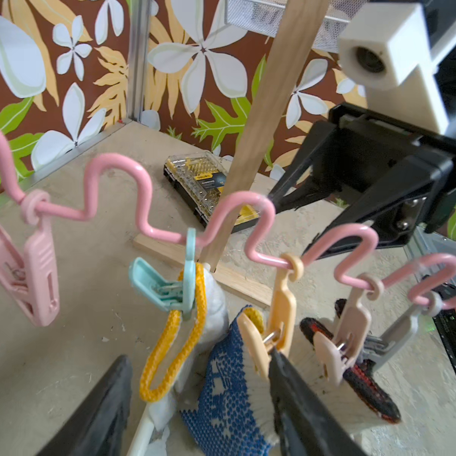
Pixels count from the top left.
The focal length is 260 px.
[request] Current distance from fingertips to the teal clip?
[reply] 5.1 cm.
